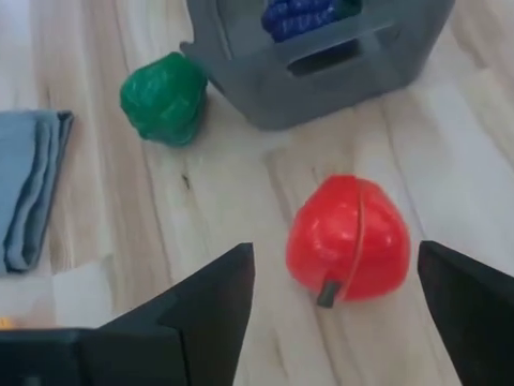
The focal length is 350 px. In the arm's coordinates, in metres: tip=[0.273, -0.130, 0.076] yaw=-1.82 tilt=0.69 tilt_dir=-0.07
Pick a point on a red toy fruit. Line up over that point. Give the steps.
Red toy fruit: pixel (349, 237)
Going straight down, the gripper lands at: (343, 269)
Error right in the picture ≈ 0.004 m
Error up in the picture ≈ 0.012 m
Picture right, in the arm's axes = (cos(yaw), sin(yaw)) = (cos(-1.82), sin(-1.82)) = (-0.247, -0.969)
Picture up, in the arm's axes = (-sin(yaw), cos(yaw)) = (0.969, -0.247)
Move = error right · picture right + error up · picture up = 0.004 · (-0.247, -0.969) + 0.012 · (0.969, -0.247) = (0.011, -0.007) m
Target = tip + move = (0.273, -0.130) + (0.011, -0.007) = (0.284, -0.137) m
Distance to move = √(0.011² + (-0.007)²) = 0.013 m
Lined up to begin with (within 0.02 m)? 0.013 < 0.02, so yes
